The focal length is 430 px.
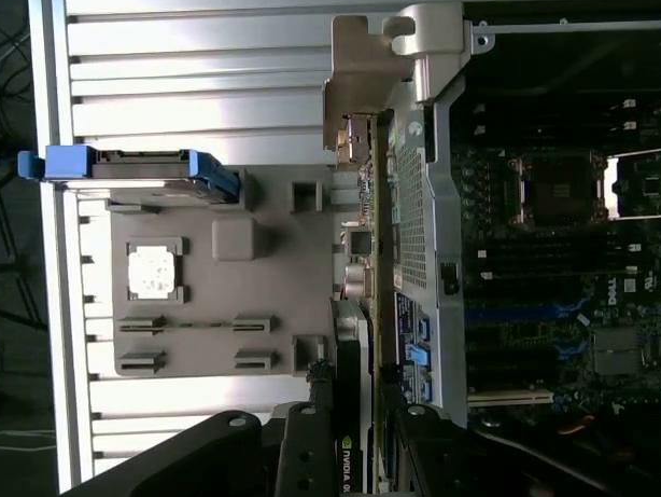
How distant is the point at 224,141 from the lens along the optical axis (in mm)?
427

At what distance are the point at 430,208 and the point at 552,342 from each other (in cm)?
24.3

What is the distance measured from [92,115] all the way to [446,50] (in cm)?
35.5

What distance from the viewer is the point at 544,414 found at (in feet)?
1.349

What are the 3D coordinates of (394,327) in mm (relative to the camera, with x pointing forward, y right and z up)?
(414, 63, -77)

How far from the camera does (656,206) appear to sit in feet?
1.356

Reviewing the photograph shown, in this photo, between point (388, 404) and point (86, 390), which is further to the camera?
point (86, 390)

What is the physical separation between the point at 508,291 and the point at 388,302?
0.118 m

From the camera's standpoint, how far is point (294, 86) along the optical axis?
42.6 centimetres

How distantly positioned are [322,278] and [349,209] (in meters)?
0.074

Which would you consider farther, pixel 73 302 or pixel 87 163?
pixel 73 302

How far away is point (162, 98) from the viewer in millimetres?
427

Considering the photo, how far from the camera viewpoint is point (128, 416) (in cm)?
43.2

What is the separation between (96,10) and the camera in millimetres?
426

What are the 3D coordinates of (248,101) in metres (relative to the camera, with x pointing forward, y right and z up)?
(0.427, -0.083, 0.147)

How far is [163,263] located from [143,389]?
0.137 metres

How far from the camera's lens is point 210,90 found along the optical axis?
16.80 inches

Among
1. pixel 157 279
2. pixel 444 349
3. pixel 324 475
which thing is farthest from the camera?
pixel 157 279

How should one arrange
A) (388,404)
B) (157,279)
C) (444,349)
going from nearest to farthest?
1. (388,404)
2. (444,349)
3. (157,279)

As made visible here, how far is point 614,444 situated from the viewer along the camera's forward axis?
0.350 meters

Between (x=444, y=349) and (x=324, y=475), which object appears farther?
(x=444, y=349)

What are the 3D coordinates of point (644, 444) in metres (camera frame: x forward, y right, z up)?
(0.349, 0.263, -0.165)

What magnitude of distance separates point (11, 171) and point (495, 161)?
140.3 cm
